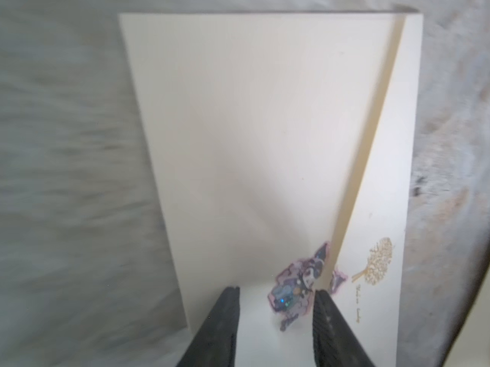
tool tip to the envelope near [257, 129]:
2 inches.
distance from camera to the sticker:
4 inches.
